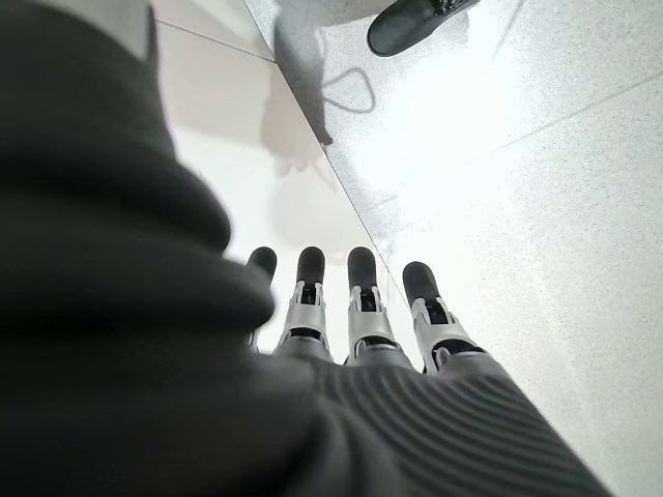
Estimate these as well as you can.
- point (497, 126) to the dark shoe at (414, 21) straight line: 20.4 centimetres
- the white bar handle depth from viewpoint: Can't see any white bar handle
